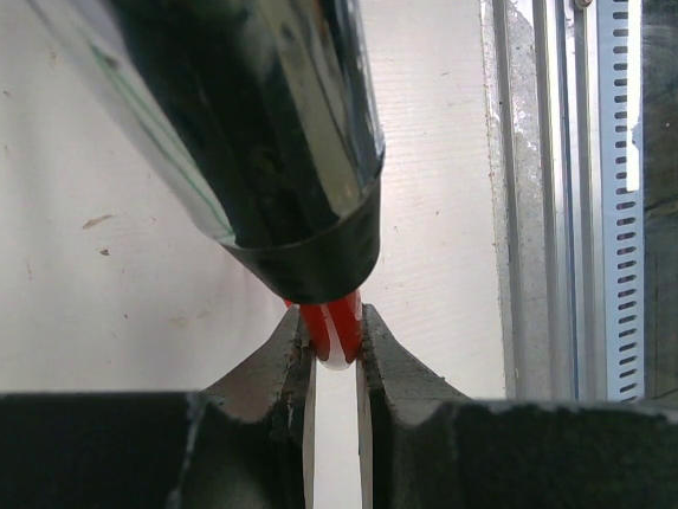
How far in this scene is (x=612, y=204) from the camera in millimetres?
330

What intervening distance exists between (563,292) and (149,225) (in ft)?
0.911

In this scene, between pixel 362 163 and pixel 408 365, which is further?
pixel 408 365

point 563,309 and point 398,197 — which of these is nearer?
point 398,197

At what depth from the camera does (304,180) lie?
62 millimetres

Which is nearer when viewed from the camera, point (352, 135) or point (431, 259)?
point (352, 135)

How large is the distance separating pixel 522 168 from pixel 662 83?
0.422 ft

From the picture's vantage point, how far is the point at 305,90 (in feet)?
0.180

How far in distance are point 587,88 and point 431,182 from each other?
0.437 feet

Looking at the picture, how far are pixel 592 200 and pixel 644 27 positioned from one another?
123 mm

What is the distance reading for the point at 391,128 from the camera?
275 mm

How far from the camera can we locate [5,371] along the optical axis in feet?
0.766

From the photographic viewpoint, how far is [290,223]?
0.066 meters

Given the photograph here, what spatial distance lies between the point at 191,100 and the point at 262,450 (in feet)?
0.127

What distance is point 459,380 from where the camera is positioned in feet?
1.021

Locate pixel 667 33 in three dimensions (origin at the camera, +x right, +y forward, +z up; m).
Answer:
(0.231, 0.324, 0.155)

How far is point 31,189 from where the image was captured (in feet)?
0.744

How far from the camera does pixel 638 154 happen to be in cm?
33.1

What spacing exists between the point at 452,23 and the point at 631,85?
145 millimetres

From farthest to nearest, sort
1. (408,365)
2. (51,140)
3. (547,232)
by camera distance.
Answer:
(547,232)
(51,140)
(408,365)

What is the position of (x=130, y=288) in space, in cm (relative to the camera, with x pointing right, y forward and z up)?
(-11.1, 24.6, -1.8)

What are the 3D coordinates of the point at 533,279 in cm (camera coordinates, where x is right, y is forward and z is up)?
(13.5, 32.1, -1.8)

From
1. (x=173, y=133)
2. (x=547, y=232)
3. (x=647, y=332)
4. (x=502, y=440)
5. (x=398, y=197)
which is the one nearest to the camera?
(x=502, y=440)
